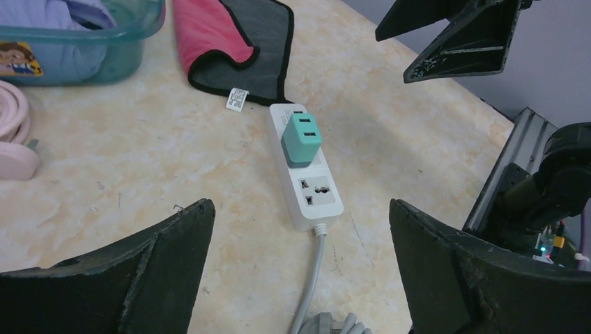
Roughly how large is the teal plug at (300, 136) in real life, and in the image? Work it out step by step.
Physical size ≈ 5.5 cm
Edge pixels: (293, 114), (309, 164)
Size in pixels = √((309 - 293)² + (164 - 114)²) = 52 px
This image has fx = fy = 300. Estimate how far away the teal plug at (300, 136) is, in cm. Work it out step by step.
Depth = focal length · physical size / size in pixels = 300 · 5.5 / 52 = 31.7 cm
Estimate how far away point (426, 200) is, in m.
0.398
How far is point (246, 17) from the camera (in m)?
0.510
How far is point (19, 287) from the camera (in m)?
0.047
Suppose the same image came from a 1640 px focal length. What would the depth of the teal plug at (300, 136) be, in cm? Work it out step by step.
Depth = focal length · physical size / size in pixels = 1640 · 5.5 / 52 = 173.5 cm
